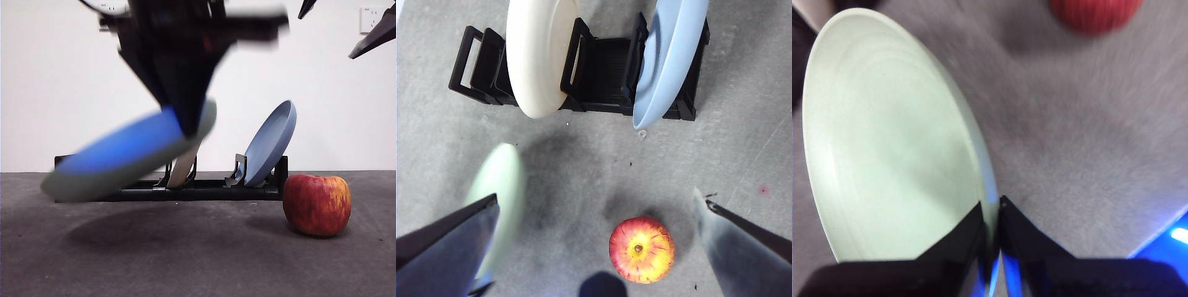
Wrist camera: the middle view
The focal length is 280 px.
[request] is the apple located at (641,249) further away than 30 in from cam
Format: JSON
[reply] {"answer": false}
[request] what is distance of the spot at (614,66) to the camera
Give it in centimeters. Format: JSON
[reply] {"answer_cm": 42.3}
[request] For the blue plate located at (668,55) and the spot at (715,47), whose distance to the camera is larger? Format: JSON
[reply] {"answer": "spot at (715,47)"}
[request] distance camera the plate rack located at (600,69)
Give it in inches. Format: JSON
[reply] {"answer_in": 17.0}
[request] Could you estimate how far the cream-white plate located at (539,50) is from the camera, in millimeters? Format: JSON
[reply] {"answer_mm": 284}
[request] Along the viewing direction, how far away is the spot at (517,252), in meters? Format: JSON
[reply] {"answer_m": 0.436}
